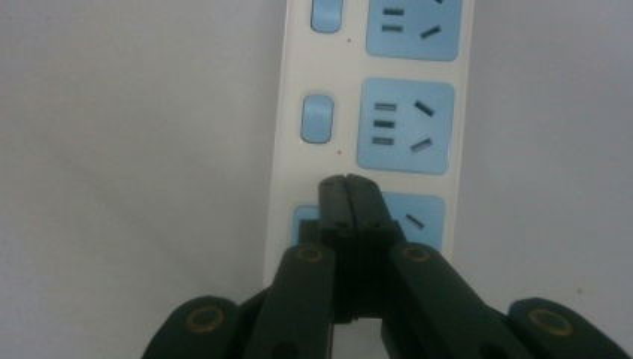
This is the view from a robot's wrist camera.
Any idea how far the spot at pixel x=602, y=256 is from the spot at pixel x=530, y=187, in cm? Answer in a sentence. In the real scene, the spot at pixel x=602, y=256 and the spot at pixel x=530, y=187 are separated by 4.5 centimetres, point to point.
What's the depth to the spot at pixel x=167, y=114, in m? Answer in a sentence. The estimated depth of the spot at pixel x=167, y=114 from the camera is 0.156 metres.
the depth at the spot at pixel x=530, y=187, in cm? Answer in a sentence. From the viewpoint of this photo, the spot at pixel x=530, y=187 is 14.8 centimetres away.
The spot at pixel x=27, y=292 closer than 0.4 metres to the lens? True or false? True.
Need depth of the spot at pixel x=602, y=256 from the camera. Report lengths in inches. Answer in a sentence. The camera is separated from the spot at pixel x=602, y=256 by 5.8 inches.
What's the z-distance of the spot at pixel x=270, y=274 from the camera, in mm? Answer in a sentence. The spot at pixel x=270, y=274 lies at roughly 120 millimetres from the camera.
